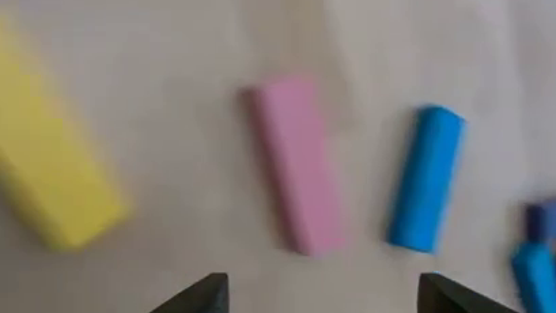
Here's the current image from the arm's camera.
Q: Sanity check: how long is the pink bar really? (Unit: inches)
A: Approximately 3.0 in
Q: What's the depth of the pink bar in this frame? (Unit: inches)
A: Approximately 7.0 in
